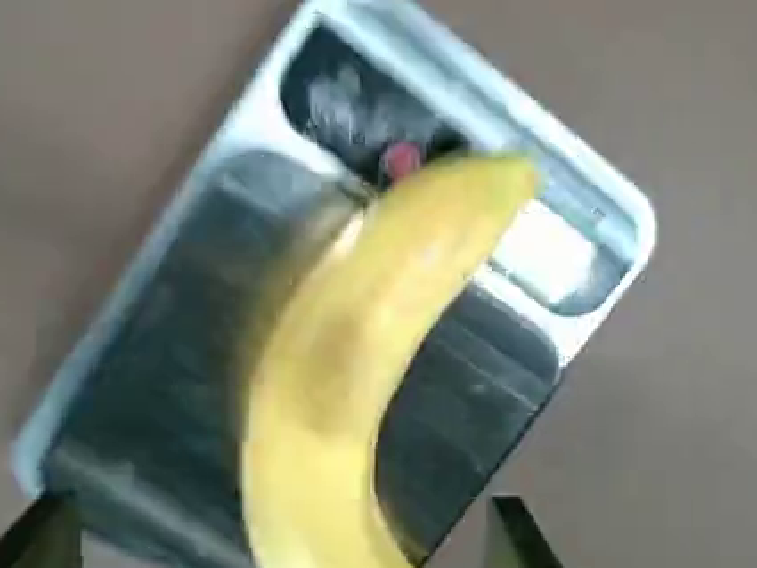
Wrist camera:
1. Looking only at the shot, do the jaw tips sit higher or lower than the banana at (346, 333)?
lower
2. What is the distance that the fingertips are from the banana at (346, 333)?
5.7 centimeters
